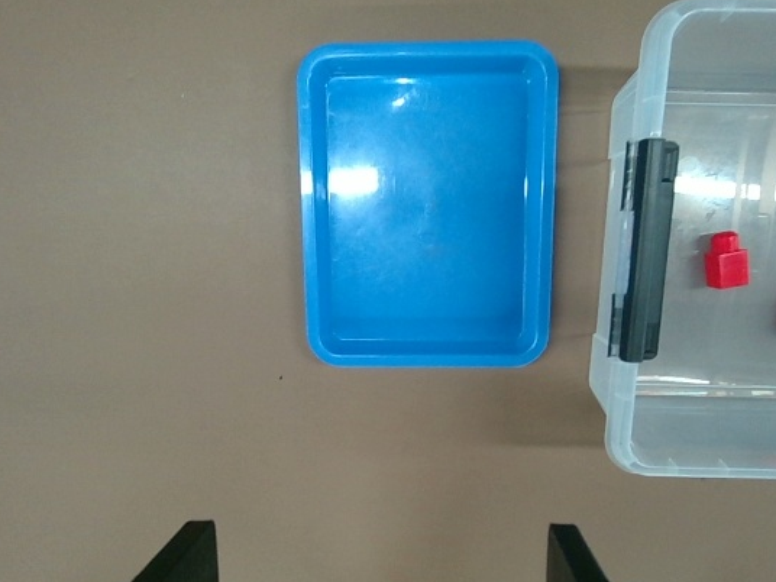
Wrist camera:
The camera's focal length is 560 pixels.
> Measured side to side, is the blue tray larger than 140 mm? (Y/N)
Y.
> Whats the length of the red block near (726, 259)
Give it in millimeters. Roughly is fine.
58
> What is the depth value of the blue tray? Give it in millimeters. Roughly is fine.
599
